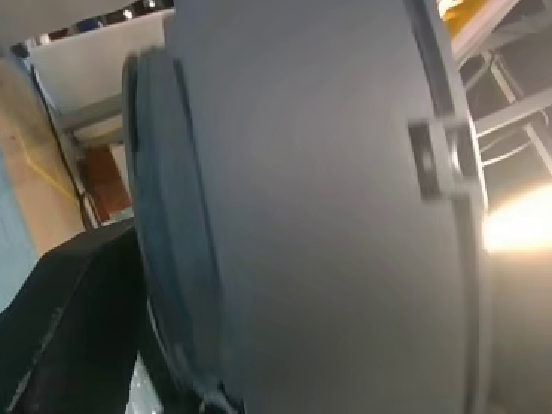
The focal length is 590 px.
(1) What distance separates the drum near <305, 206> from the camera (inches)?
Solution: Roughly 2.6 in.
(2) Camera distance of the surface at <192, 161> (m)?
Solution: Approximately 0.071 m.
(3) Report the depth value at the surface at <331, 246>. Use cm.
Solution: Depth: 6.8 cm.
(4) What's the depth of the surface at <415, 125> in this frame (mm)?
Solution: The camera is 69 mm from the surface at <415, 125>.
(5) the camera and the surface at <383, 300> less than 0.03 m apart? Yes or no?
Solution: No
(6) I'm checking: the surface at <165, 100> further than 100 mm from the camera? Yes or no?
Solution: No
